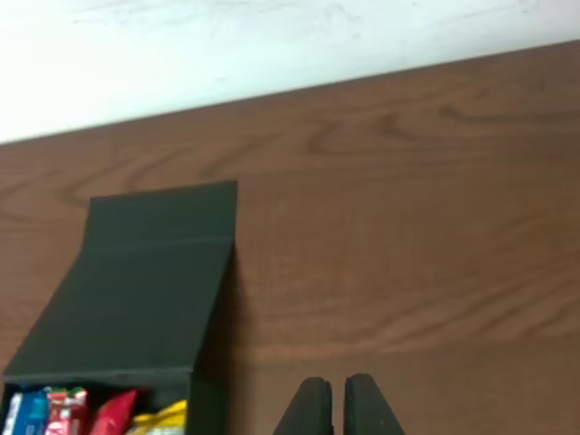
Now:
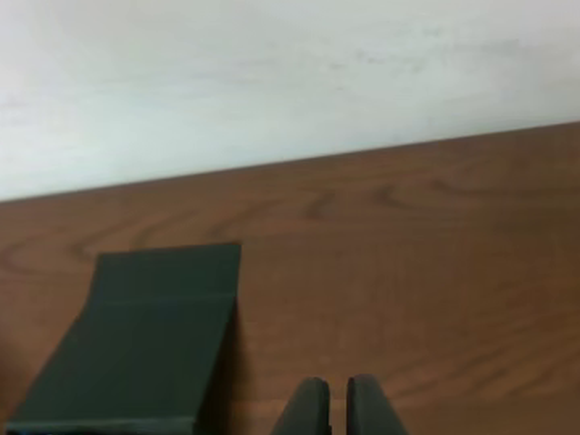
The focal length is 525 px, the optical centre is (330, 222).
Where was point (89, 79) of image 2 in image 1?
[61, 8]
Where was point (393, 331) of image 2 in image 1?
[400, 270]
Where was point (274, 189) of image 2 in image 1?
[271, 122]
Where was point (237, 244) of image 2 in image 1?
[234, 182]
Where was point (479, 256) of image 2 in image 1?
[491, 189]
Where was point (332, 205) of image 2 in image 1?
[333, 138]
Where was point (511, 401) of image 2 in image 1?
[524, 342]
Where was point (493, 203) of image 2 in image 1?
[508, 130]
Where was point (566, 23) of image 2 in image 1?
out of view
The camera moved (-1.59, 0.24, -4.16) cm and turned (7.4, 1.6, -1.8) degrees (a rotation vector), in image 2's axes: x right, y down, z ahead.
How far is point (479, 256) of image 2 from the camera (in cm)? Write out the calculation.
Same point in image 1: (491, 189)
Lens distortion: small
Without the rotation = (491, 189) rotated by (-7.4, -1.6, 1.8) degrees = (475, 262)
Shift in y = 262 - 256 = 6 px, too small to triangulate
Depth ≈ 62.3 cm
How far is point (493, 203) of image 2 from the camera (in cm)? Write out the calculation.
Same point in image 1: (508, 130)
Lens distortion: small
Without the rotation = (508, 130) rotated by (-7.4, -1.6, 1.8) degrees = (491, 204)
Shift in x = 491 - 493 = -2 px, too small to triangulate
Depth ≈ 66.2 cm
